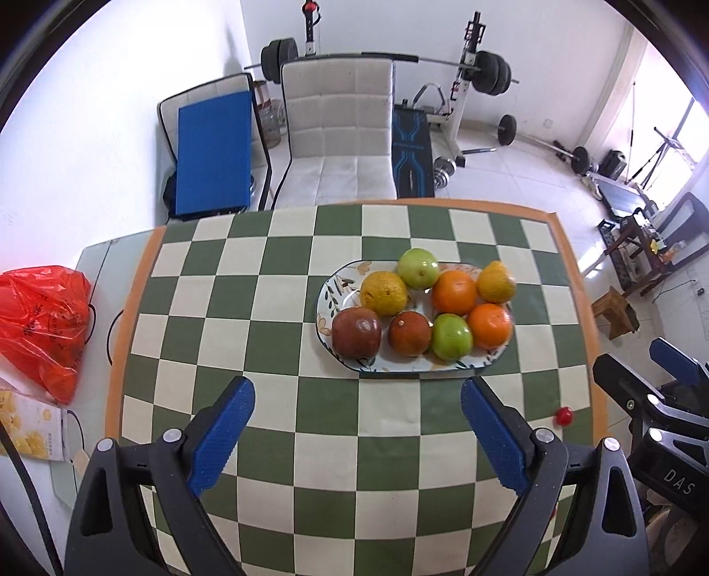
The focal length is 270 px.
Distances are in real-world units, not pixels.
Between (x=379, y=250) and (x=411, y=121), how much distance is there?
157.7 centimetres

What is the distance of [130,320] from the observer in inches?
14.79

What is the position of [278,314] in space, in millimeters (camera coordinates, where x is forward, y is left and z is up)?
(384, 112, -20)

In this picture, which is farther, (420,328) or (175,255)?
(175,255)

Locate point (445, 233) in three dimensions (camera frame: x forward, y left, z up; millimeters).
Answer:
(444, -154, 117)

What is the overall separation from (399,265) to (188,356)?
13.40 inches

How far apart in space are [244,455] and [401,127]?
1.810m

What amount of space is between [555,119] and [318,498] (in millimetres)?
2973

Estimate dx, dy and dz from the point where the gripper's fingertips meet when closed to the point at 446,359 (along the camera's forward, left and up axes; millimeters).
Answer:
(193, -114, -39)

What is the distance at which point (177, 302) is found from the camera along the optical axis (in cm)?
39.1

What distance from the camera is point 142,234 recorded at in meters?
0.458

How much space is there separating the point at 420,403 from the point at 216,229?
0.455 metres

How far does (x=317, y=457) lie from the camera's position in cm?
30.2

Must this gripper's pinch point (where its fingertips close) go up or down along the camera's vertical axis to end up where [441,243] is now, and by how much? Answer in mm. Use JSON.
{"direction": "up", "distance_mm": 132}

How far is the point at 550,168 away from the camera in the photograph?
5.654 feet

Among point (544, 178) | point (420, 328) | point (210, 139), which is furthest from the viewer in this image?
point (544, 178)

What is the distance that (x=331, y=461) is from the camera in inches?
11.84

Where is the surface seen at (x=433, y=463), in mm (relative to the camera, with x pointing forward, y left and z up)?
(297, -100, -210)

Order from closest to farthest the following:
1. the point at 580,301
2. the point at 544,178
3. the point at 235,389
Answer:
the point at 235,389, the point at 580,301, the point at 544,178

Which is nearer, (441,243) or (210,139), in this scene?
(441,243)

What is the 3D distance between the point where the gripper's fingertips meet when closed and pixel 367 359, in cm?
21.7

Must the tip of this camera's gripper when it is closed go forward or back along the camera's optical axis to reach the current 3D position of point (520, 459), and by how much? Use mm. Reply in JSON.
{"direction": "back", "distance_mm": 70}

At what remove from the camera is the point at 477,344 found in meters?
0.332

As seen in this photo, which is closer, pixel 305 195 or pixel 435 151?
pixel 305 195

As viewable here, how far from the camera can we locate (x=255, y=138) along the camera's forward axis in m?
0.863

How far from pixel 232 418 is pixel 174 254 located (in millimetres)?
476

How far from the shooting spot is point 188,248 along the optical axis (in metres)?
0.436
